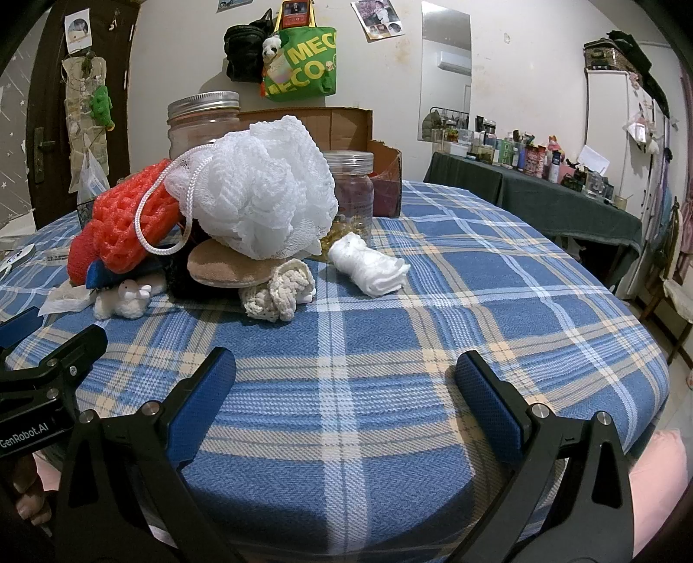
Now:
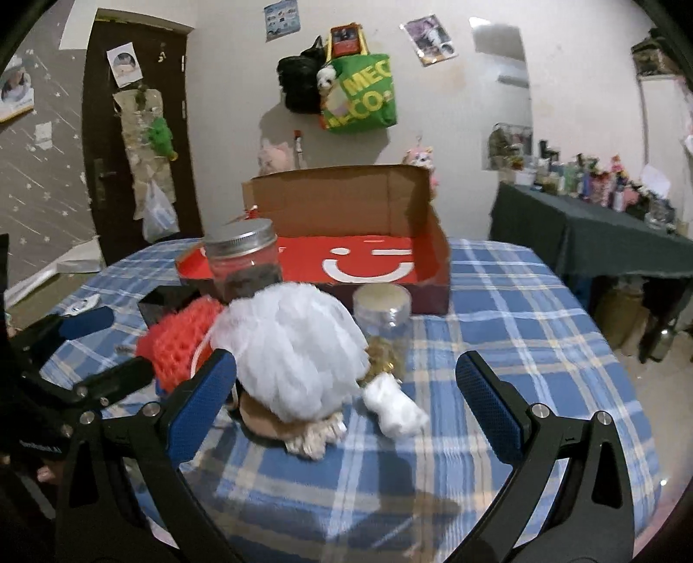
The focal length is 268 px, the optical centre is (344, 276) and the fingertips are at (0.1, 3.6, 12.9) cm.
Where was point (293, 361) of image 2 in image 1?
[269, 164]
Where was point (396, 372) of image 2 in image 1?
[361, 240]
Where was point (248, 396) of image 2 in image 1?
[203, 237]
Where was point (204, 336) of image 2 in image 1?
[155, 184]
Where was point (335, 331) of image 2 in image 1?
[309, 154]
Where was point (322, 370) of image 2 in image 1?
[297, 182]
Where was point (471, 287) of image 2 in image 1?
[417, 203]
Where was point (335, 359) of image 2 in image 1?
[309, 179]
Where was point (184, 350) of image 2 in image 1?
[130, 198]
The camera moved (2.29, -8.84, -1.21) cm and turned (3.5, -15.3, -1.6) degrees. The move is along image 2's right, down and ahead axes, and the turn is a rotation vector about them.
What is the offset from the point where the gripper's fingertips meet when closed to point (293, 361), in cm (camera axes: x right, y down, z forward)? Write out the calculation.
Same point in image 1: (269, 164)
Lens distortion: too large to triangulate
Estimated depth ≈ 12.8 cm
Right of the camera ≈ -2.5 cm
Down from the camera ≈ 4.3 cm
Offset = (right, down, depth) - fingertips = (-2.5, 4.3, 12.8) - (0.1, 3.6, 12.9) = (-2.6, 0.7, -0.1) cm
Is that point where the fingertips would close? maybe
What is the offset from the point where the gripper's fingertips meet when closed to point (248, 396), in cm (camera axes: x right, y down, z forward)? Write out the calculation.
Same point in image 1: (203, 237)
Lens distortion: too large to triangulate
Estimated depth ≈ 15.6 cm
Right of the camera ≈ -6.3 cm
Down from the camera ≈ 7.9 cm
Offset = (right, down, depth) - fingertips = (-6.3, 7.9, 15.6) - (0.1, 3.6, 12.9) = (-6.4, 4.3, 2.7) cm
Is that point where the fingertips would close? no
